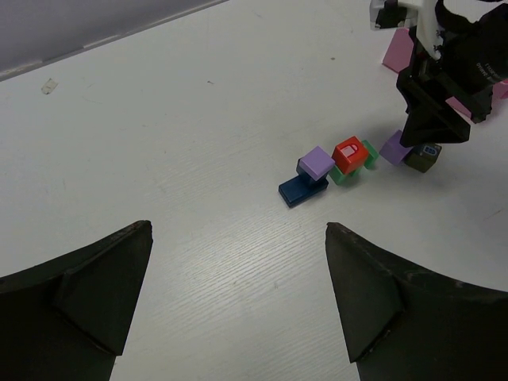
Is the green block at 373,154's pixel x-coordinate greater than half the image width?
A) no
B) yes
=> B
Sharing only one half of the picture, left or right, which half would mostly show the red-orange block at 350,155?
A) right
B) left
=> A
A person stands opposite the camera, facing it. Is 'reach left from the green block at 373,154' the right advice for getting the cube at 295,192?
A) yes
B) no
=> B
